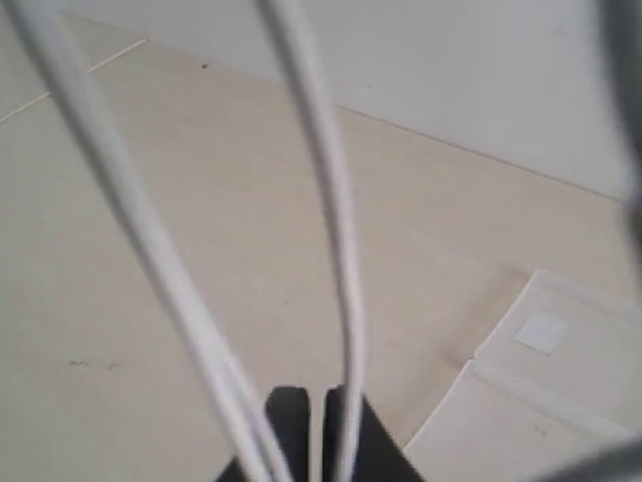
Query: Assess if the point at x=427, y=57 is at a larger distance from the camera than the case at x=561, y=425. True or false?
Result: True.
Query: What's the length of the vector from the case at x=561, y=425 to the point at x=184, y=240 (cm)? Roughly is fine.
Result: It's about 33 cm.
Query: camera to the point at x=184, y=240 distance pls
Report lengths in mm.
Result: Close to 567 mm.
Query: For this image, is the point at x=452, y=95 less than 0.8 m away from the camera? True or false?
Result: True.
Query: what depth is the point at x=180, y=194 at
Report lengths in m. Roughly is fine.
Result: It's about 0.61 m away.
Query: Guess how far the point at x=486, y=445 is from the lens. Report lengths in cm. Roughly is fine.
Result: The camera is 40 cm from the point at x=486, y=445.
